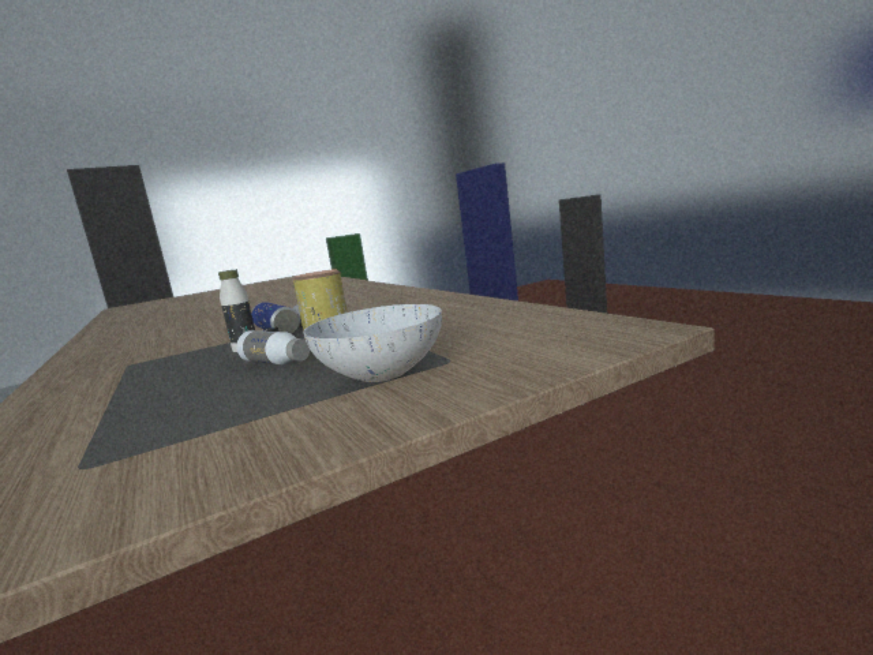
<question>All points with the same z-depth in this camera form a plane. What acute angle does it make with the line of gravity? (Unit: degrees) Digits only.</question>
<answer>13</answer>
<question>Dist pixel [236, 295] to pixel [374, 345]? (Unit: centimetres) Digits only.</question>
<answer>39.4</answer>
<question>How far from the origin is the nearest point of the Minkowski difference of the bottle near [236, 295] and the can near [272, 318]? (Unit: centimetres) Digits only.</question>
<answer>3.0</answer>
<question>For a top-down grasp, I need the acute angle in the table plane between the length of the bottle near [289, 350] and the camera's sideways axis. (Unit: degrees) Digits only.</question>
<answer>35</answer>
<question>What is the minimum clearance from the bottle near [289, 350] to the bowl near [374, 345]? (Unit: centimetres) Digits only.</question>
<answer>6.4</answer>
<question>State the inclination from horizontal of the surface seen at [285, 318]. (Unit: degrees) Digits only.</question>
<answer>89</answer>
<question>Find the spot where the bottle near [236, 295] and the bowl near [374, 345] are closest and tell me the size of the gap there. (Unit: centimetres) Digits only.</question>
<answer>25.0</answer>
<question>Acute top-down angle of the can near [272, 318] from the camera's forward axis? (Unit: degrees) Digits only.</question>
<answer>34</answer>
